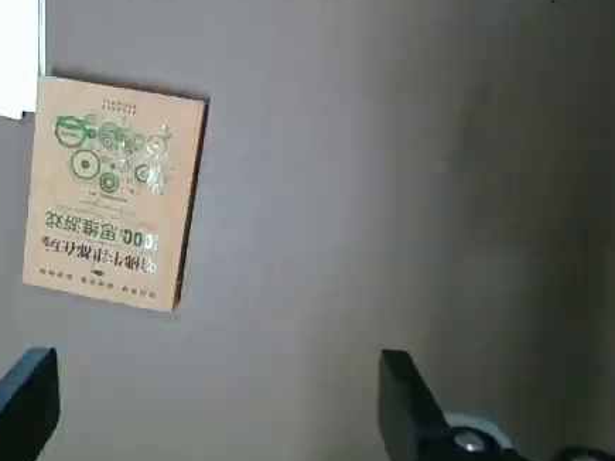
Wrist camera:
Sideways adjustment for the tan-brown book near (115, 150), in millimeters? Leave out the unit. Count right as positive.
-139

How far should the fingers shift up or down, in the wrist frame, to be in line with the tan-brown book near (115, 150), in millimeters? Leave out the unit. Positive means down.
-29

